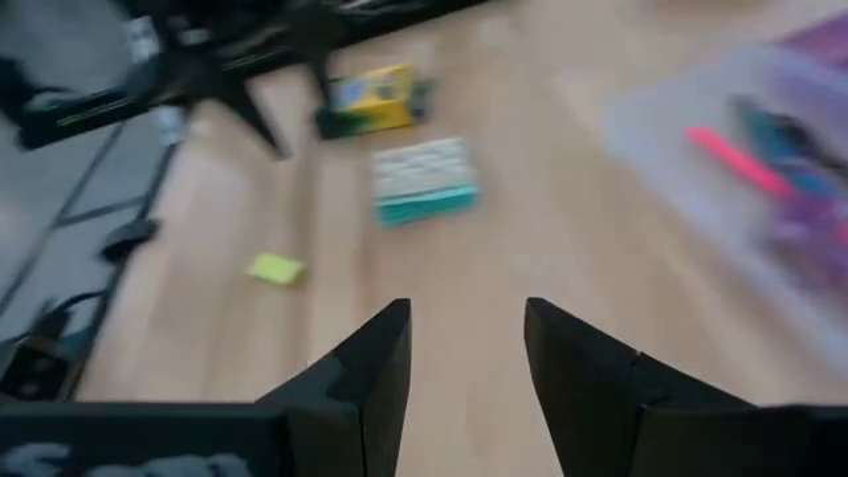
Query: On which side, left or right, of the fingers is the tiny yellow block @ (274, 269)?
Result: left
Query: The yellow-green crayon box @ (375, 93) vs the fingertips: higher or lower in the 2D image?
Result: higher
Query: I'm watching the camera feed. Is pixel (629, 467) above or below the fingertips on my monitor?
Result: below
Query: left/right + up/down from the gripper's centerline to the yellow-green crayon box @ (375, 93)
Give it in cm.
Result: left 6.0 centimetres; up 4.4 centimetres
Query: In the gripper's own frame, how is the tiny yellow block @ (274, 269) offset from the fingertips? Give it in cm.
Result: left 12.7 centimetres; down 8.0 centimetres; forward 20.4 centimetres
